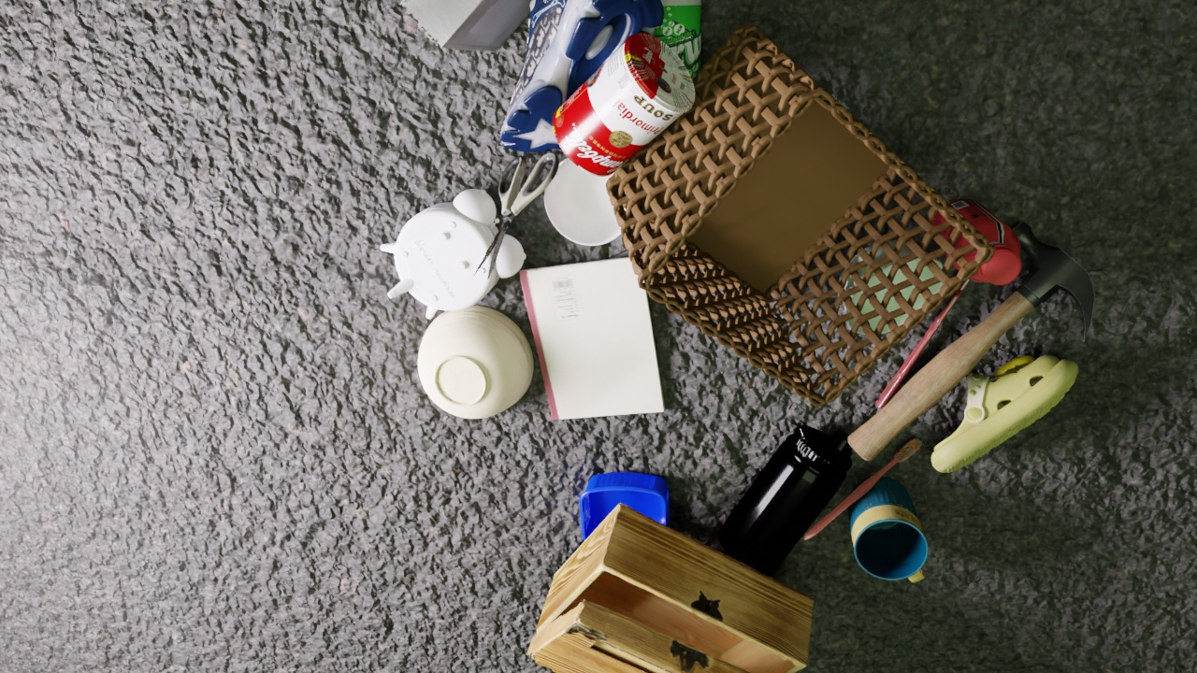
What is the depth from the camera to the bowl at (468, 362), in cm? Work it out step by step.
Edges: (416, 362), (533, 362)
Actual size across the line of sight ≈ 14.7 cm
Size in pixels = 533 − 416 = 117 px
Focal length ≈ 860 px
Distance = focal length × actual size ÷ size in pixels = 860 × 14.7 ÷ 117 = 108.1 cm
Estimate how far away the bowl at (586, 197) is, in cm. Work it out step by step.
Edges: (569, 159), (569, 241)
Actual size across the line of sight ≈ 9.4 cm
Size in pixels = 241 − 159 = 82 px
Distance = focal length × actual size ÷ size in pixels = 860 × 9.4 ÷ 82 = 98.6 cm
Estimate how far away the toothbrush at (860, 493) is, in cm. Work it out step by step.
Edges: (802, 538), (920, 440)
Actual size across the line of sight ≈ 18.6 cm
Size in pixels = √((920 − 802)² + (538 − 440)²) = 153 px
Distance = focal length × actual size ÷ size in pixels = 860 × 18.6 ÷ 153 = 104.5 cm
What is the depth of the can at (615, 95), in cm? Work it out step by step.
Edges: (567, 158), (678, 56)
Actual size across the line of sight ≈ 14.6 cm
Size in pixels = √((678 − 567)² + (158 − 56)²) = 151 px
Distance = focal length × actual size ÷ size in pixels = 860 × 14.6 ÷ 151 = 83.2 cm
